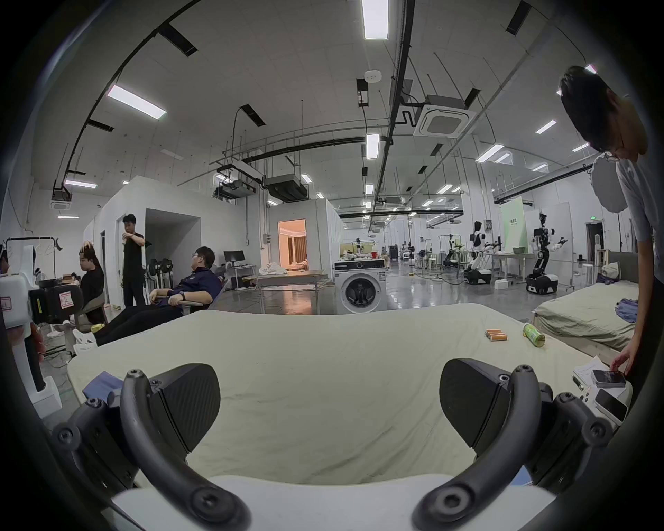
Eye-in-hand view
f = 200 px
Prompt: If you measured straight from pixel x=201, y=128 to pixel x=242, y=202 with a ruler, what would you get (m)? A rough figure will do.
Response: 3.3 metres.

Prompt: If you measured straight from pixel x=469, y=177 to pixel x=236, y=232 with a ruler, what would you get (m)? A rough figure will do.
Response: 8.8 metres.

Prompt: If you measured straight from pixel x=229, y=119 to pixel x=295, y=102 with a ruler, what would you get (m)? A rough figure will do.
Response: 2.2 metres.

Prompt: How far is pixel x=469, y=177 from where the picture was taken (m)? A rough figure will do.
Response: 5.6 metres.

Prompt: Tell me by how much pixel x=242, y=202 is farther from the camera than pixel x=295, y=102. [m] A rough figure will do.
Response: 2.5 metres.

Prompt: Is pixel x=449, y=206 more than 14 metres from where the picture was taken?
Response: No.

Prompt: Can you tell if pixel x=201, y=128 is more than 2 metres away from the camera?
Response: Yes.

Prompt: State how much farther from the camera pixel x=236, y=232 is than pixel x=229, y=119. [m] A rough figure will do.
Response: 2.2 metres.

